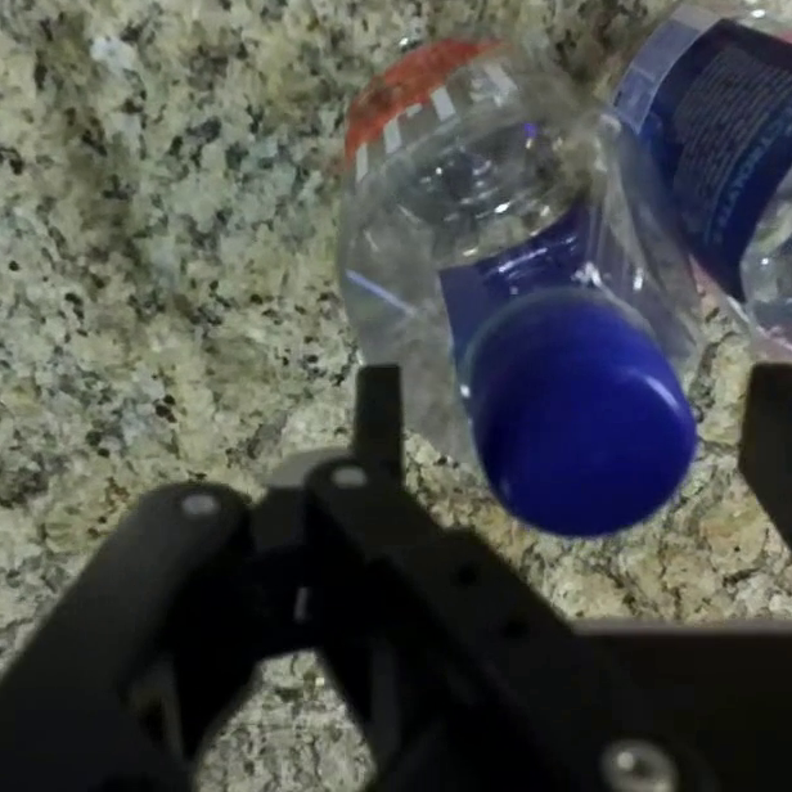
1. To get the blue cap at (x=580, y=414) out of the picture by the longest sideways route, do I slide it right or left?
Left.
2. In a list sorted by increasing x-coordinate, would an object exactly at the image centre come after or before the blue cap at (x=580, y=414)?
Before.
